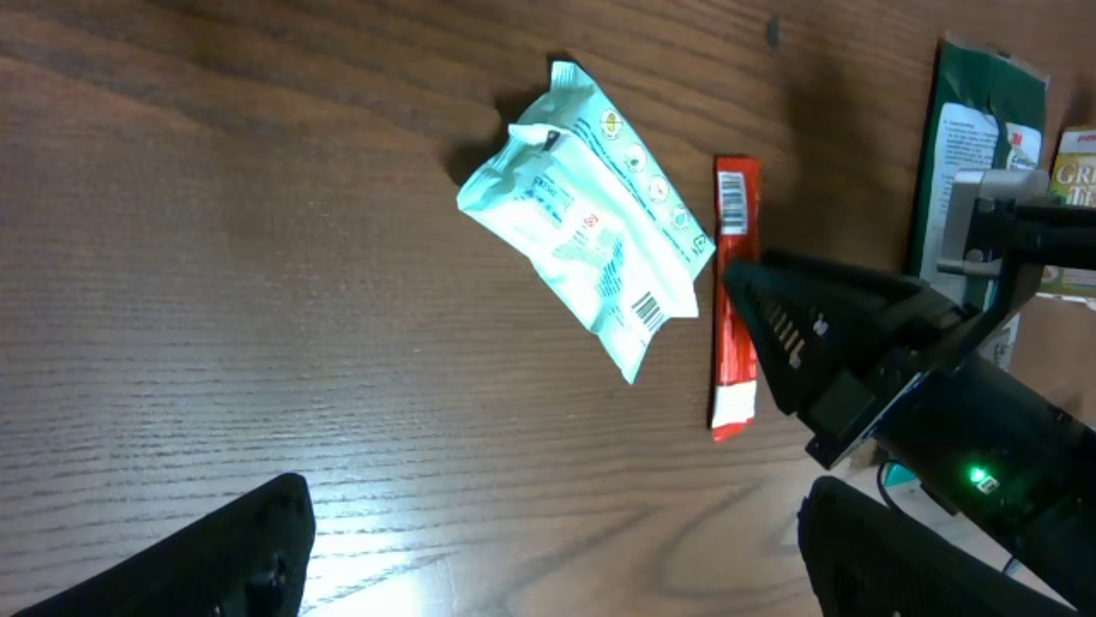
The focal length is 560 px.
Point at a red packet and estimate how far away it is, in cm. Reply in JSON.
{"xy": [737, 168], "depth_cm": 29.8}
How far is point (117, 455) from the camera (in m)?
0.198
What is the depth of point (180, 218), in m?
0.195
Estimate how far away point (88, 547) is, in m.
0.198
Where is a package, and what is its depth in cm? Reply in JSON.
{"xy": [572, 196], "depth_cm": 22.9}
